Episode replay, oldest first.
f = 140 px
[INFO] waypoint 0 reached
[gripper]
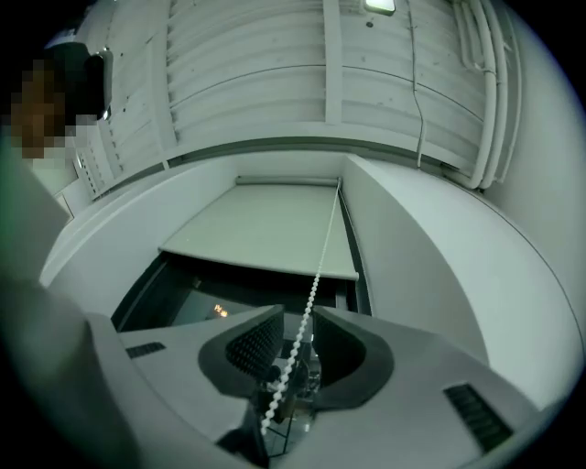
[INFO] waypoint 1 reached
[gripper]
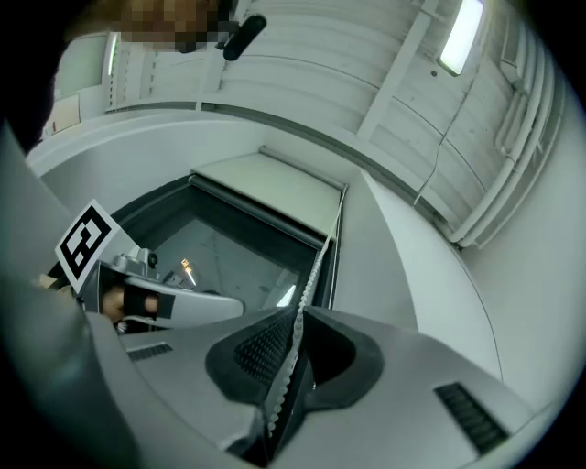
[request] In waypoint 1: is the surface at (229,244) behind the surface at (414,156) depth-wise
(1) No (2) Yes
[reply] 1
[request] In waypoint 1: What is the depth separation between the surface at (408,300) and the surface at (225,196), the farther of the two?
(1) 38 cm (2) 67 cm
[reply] 1
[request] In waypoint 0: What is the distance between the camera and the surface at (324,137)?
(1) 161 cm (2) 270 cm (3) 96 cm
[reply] 3
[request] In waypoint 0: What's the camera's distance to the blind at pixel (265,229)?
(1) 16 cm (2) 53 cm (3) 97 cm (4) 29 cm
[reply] 2
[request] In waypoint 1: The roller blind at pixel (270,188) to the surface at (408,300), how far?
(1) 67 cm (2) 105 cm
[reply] 1
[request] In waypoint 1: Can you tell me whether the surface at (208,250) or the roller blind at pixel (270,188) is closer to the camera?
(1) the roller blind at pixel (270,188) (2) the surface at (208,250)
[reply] 2
